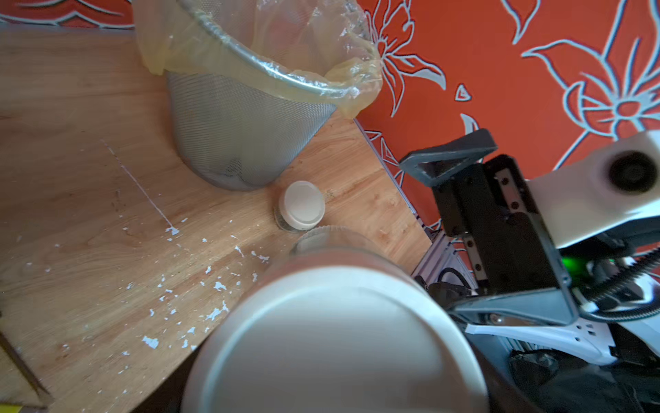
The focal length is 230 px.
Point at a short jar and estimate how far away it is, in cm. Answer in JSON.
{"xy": [302, 205], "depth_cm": 40.9}
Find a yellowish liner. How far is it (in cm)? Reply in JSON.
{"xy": [353, 71], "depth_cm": 28.7}
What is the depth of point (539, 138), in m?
0.52
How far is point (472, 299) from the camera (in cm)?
17.1
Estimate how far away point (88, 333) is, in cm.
27.4
